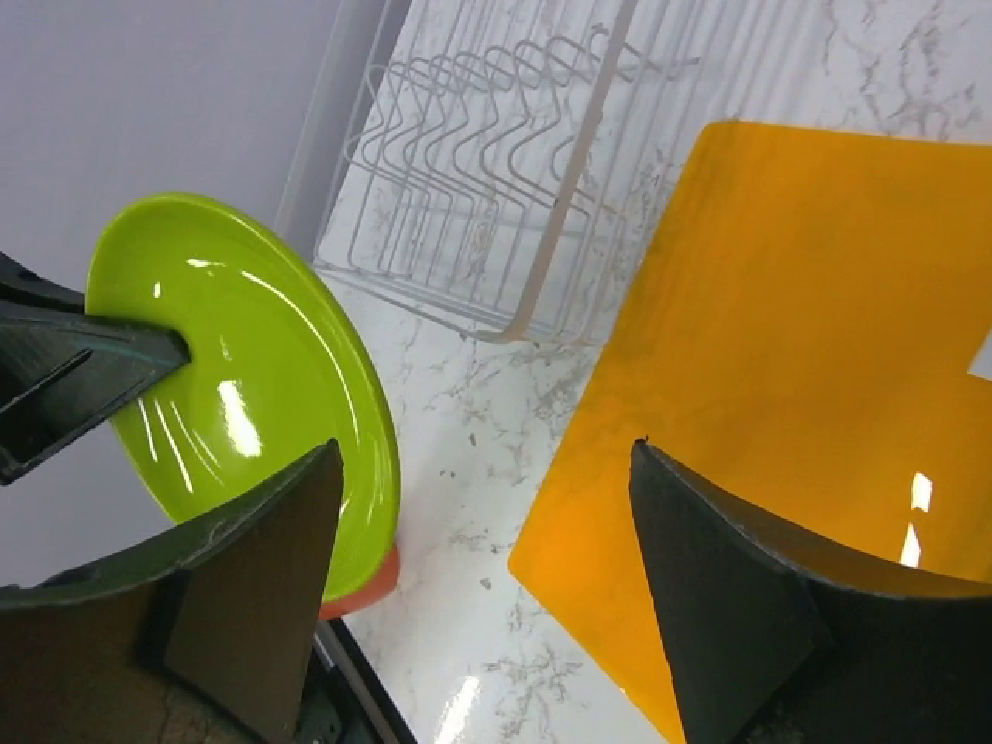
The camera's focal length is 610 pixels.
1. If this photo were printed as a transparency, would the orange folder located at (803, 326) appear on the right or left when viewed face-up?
Right
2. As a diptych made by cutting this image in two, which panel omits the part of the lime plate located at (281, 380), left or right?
Right
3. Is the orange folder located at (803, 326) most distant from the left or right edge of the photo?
Left
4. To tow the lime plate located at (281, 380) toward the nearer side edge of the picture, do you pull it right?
No
